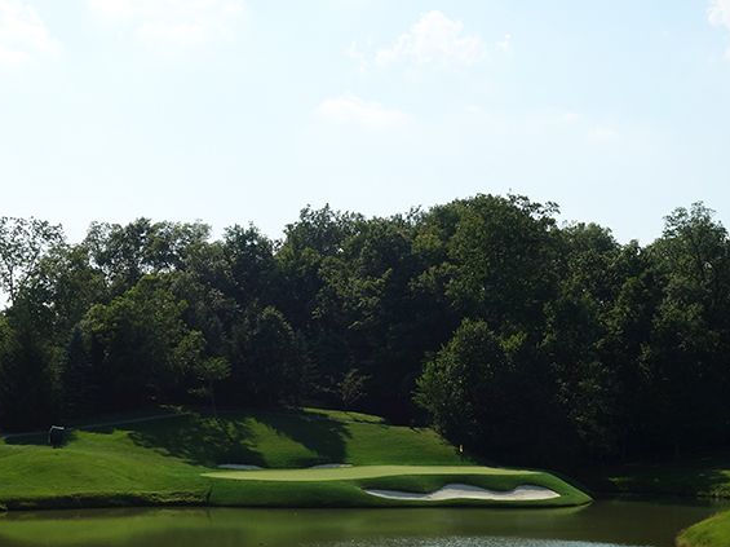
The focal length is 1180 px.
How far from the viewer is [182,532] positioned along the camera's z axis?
49570mm

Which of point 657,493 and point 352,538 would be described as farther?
point 657,493

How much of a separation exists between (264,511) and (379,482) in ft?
29.5

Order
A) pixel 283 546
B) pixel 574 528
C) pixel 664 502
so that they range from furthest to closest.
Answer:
1. pixel 664 502
2. pixel 574 528
3. pixel 283 546

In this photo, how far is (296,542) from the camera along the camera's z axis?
4692cm

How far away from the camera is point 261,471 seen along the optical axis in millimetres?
74566

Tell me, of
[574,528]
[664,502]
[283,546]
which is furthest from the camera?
[664,502]

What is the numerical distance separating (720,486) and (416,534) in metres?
29.3

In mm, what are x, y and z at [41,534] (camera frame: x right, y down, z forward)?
(-13443, 10852, 47792)

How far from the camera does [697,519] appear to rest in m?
59.6

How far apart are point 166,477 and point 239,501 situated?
5274 millimetres

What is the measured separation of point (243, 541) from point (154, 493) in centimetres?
1620

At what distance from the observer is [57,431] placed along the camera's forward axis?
76959 mm

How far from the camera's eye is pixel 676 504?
6781 centimetres

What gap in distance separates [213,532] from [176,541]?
395cm

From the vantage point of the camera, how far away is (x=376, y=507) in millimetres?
63021

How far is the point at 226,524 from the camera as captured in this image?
175 feet

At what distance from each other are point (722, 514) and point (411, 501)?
19727 millimetres

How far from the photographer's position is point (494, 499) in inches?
2603

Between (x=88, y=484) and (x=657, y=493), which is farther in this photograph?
(x=657, y=493)

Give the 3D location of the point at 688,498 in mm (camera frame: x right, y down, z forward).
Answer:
(19587, 13691, 71958)

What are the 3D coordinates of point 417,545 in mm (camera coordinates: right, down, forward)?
(2147, 10970, 47161)
